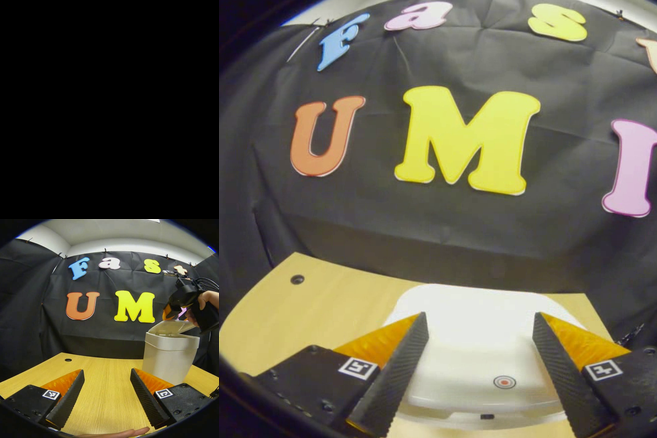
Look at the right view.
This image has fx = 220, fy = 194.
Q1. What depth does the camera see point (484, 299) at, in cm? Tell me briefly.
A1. The camera sees point (484, 299) at a depth of 22.2 cm.

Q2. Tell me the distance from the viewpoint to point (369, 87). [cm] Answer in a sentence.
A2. In this image, the depth of point (369, 87) is roughly 49.1 cm.

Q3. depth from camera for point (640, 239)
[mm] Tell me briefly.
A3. The distance from the camera to point (640, 239) is 421 mm.

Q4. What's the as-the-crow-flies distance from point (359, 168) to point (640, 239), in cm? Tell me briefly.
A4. Point (359, 168) and point (640, 239) sit about 87.7 cm from each other.

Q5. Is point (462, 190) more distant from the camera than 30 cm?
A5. yes

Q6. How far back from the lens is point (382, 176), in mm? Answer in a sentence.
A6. In this image, the depth of point (382, 176) is roughly 579 mm.

